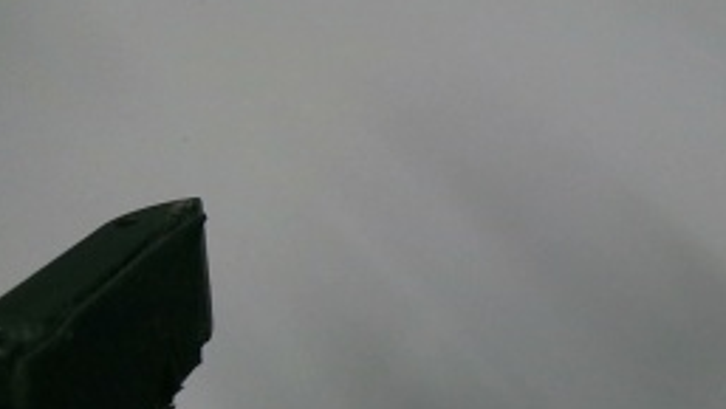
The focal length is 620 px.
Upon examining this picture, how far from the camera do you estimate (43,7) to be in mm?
270

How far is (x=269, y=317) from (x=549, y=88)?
0.377 feet

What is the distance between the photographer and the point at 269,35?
0.237 metres

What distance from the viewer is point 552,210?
173mm

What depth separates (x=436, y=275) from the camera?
0.552ft

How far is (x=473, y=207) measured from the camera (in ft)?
0.585

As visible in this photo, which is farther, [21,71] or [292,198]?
[21,71]

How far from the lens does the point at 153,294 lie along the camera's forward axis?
8.1 cm

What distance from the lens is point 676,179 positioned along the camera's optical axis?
0.172m

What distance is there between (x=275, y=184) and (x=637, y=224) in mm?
109

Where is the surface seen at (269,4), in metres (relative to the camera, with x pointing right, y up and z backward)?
(-0.037, 0.080, -0.248)

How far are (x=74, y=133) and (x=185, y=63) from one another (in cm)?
4.4

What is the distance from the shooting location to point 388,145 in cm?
19.7

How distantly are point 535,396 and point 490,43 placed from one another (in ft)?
0.413

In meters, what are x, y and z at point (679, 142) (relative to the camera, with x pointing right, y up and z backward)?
(0.098, 0.019, -0.179)

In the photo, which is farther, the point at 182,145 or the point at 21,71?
the point at 21,71

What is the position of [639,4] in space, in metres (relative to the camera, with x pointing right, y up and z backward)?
(0.104, 0.076, -0.216)

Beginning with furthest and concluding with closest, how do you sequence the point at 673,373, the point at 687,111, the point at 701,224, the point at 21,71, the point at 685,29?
1. the point at 21,71
2. the point at 685,29
3. the point at 687,111
4. the point at 701,224
5. the point at 673,373

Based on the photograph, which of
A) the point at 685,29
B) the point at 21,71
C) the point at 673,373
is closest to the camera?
the point at 673,373

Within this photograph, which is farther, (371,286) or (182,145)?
(182,145)

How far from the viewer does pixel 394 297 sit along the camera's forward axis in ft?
0.548

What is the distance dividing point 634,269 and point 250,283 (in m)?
0.105

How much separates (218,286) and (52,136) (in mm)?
92
